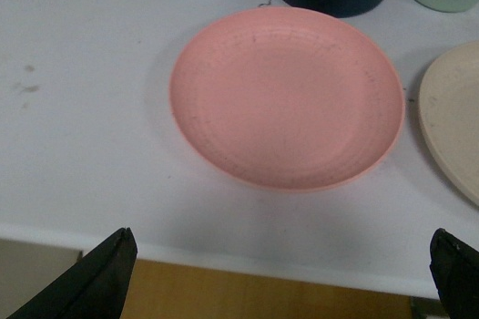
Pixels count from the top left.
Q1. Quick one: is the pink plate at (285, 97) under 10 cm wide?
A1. No.

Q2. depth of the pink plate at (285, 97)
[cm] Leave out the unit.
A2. 38.2

